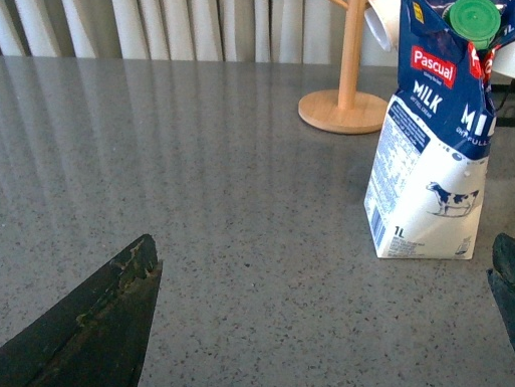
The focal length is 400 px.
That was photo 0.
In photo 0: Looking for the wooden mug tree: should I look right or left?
right
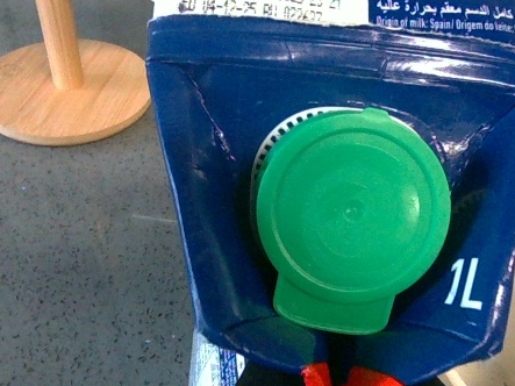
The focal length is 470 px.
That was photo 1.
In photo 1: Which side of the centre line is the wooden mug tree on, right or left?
left
